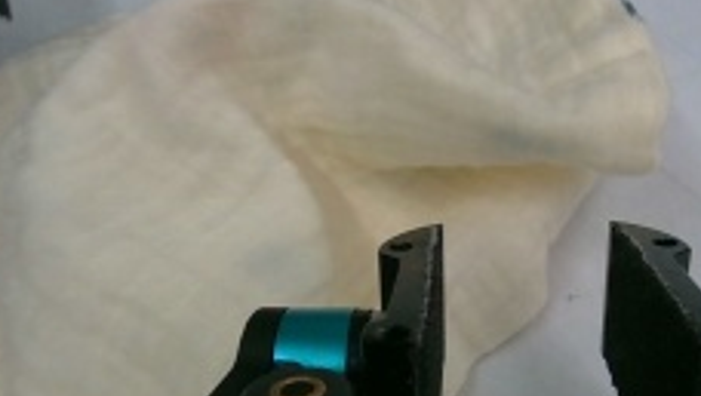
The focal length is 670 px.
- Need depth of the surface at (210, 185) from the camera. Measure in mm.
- Maybe 180 mm.
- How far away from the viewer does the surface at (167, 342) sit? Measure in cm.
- Roughly 15.3 cm from the viewpoint.
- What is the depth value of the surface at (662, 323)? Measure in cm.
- Its depth is about 7.7 cm.
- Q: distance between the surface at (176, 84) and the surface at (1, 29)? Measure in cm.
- ~15.3 cm
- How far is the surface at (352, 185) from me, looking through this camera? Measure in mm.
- 180 mm, roughly.
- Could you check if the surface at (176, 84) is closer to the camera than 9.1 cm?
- nope
